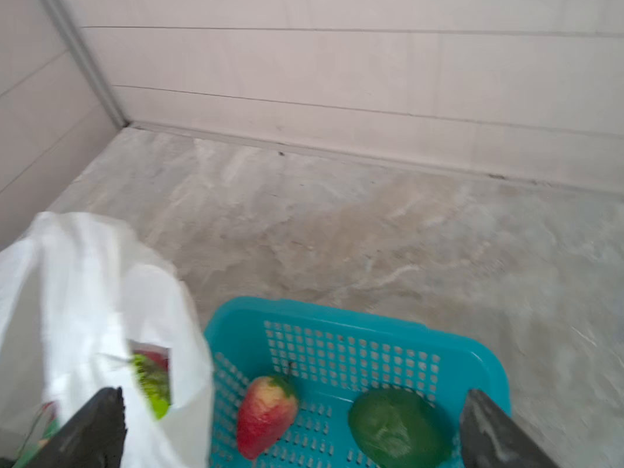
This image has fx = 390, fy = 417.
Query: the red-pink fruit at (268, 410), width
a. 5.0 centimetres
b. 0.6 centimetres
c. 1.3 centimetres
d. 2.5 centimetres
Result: a
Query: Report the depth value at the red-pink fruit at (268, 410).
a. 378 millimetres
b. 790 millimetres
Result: a
